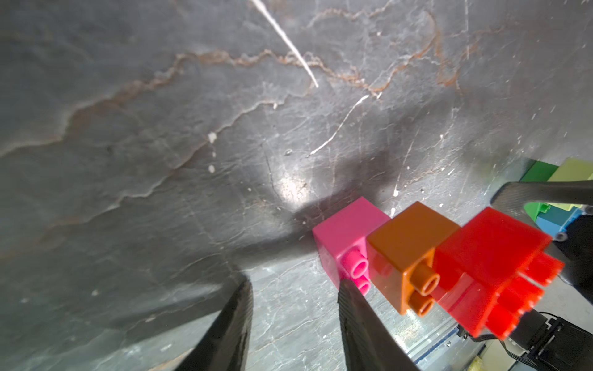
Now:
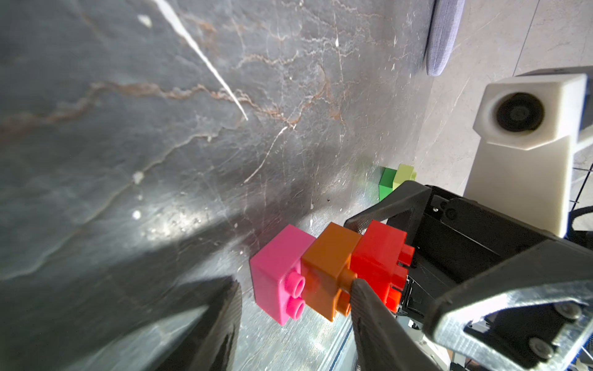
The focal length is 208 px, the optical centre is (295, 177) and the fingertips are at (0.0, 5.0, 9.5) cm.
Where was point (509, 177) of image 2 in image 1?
out of view
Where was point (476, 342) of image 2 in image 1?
out of view
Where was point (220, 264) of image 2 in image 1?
[282, 228]
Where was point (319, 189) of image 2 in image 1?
[409, 175]
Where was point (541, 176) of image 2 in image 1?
out of view
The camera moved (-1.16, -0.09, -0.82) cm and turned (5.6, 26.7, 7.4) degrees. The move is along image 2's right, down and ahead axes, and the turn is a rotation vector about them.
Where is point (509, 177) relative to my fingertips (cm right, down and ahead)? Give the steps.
In image 1: out of view, so can't triangulate
Estimated depth ≈ 12.8 cm
Right of the camera = (x − centre x) × depth / focal length = (509 − 295) × 12.8 / 208 = 13.2 cm
Down from the camera = (y − centre y) × depth / focal length = (177 − 177) × 12.8 / 208 = 0.0 cm
From the fingertips = (right, down, depth) − fingertips = (13.2, 0.0, 12.8) − (0.0, 5.0, 9.5) = (13.2, -5.0, 3.3) cm
Would closing now pinch that exact spot? no
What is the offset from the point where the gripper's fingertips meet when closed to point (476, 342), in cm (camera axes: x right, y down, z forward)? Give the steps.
In image 1: out of view, so can't triangulate
Estimated depth ≈ 9.0 cm
Right of the camera ≈ 7.9 cm
Down from the camera ≈ 6.7 cm
From the fingertips = (right, down, depth) − fingertips = (7.9, 6.7, 9.0) − (0.0, 5.0, 9.5) = (7.9, 1.7, -0.5) cm
Would closing now pinch that exact spot? no
